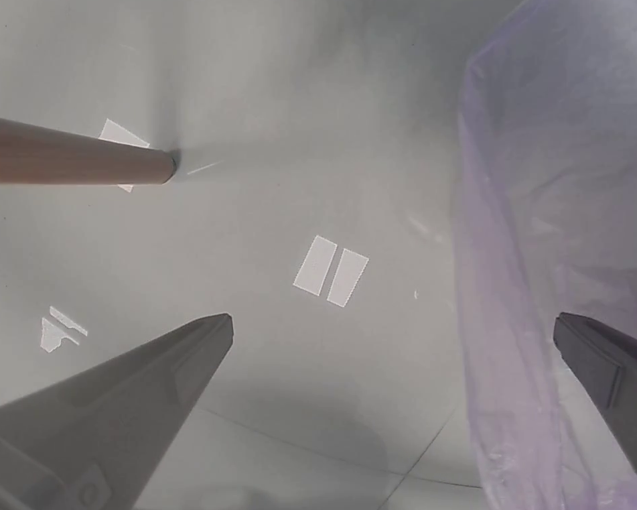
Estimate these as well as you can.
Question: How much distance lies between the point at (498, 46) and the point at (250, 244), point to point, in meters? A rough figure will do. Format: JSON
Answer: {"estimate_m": 0.28}

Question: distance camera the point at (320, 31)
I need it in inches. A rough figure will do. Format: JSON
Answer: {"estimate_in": 10}

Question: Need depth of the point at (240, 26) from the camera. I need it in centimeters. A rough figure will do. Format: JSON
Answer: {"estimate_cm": 25}

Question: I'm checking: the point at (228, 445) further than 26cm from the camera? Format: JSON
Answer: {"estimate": true}

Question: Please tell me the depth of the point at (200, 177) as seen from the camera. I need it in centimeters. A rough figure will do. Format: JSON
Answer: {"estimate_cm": 29}

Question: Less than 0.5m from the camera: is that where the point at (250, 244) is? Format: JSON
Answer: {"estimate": true}

